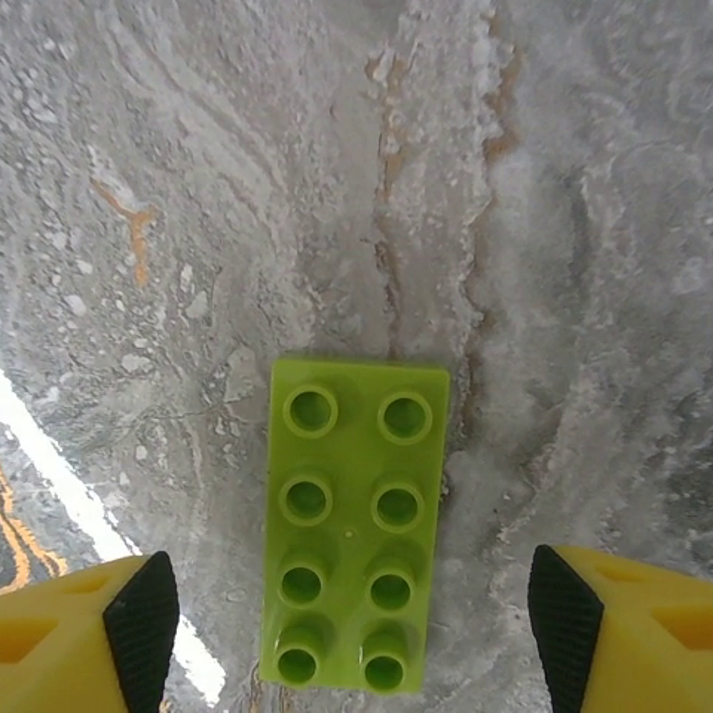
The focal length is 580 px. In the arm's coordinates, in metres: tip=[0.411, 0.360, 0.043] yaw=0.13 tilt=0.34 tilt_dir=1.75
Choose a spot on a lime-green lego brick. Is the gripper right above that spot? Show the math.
Lime-green lego brick: at (351, 542)
Where the gripper would land: (352, 542)
Offset right in the picture ≈ 0.000 m
Offset up in the picture ≈ -0.001 m
Picture right, in the arm's axes = (cos(yaw), sin(yaw)) = (cos(0.13), sin(0.13)) = (0.992, 0.130)
Picture up, in the arm's axes = (-sin(yaw), cos(yaw)) = (-0.130, 0.992)
Move = offset right · picture right + offset up · picture up = 0.000 · (0.992, 0.130) + (-0.001) · (-0.130, 0.992) = (0.000, -0.001) m
New position = tip + move = (0.411, 0.360) + (0.000, -0.001) = (0.411, 0.359) m
Length of the move = √(0.000² + (-0.001)²) = 0.001 m
Lined up (within 0.02 m)? 0.001 < 0.02, so yes
